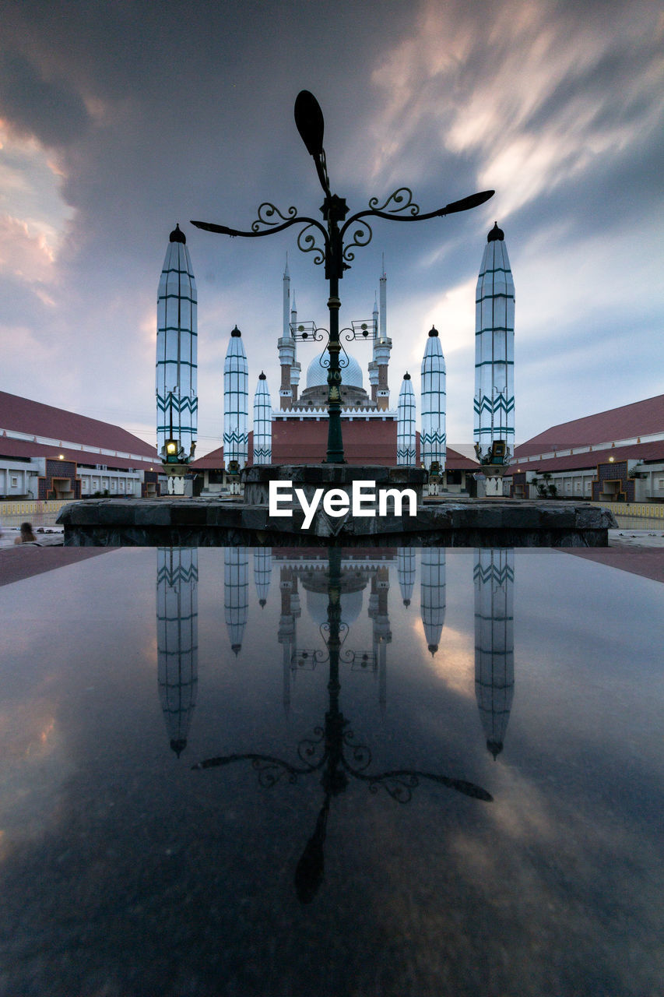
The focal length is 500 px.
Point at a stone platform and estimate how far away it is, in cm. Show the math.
Pixel: (333, 529)
Opposite edges: (57, 520), (613, 524)
Span in pixels = √((613 - 57)² + (524 - 520)²) = 556 px
True span ≈ 542.8 cm
Depth = focal length · true span / span in pixels = 500 · 542.8 / 556 = 488.1 cm
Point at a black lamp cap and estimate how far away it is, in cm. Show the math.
Pixel: (309, 121)
Opposite edges: (303, 89), (316, 155)
Span in pixels = √((316 - 303)² + (155 - 89)²) = 67 px
True span ≈ 58.7 cm
Depth = focal length · true span / span in pixels = 500 · 58.7 / 67 = 438.1 cm
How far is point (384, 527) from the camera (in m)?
4.71
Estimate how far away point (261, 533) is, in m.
4.79
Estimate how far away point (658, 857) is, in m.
1.62
